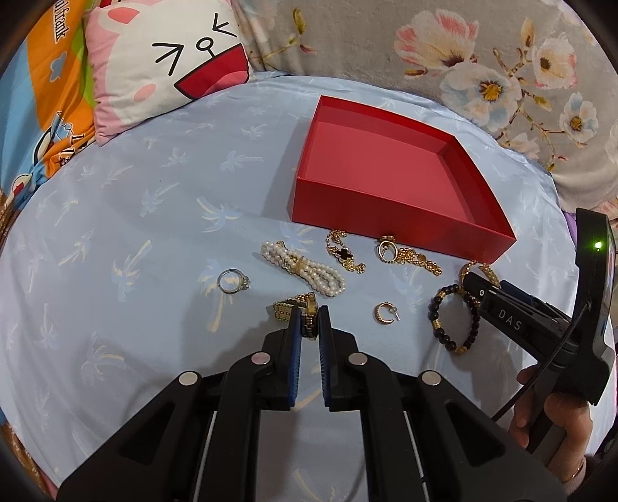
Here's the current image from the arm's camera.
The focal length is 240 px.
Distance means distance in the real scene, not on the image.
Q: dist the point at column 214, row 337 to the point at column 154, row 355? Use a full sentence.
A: In the real scene, the point at column 214, row 337 and the point at column 154, row 355 are separated by 4.9 cm, point to point.
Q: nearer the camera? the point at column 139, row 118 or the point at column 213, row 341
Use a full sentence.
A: Comparing how far the point at column 139, row 118 and the point at column 213, row 341 are from the camera, the nearer is the point at column 213, row 341.
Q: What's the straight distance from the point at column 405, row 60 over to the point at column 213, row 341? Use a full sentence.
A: In the real scene, the point at column 405, row 60 and the point at column 213, row 341 are separated by 61.8 cm, point to point.
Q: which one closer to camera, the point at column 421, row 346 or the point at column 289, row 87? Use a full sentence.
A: Checking the point at column 421, row 346 against the point at column 289, row 87, the one with less depth is the point at column 421, row 346.
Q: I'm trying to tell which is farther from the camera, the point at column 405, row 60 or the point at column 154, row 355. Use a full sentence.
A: Measured from the camera, the farther of the point at column 405, row 60 and the point at column 154, row 355 is the point at column 405, row 60.
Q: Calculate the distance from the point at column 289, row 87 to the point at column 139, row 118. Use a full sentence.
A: The point at column 139, row 118 lies at a distance from the point at column 289, row 87 of about 29.9 cm.
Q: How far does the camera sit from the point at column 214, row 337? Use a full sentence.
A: In this image, the depth of the point at column 214, row 337 is roughly 14.6 cm.
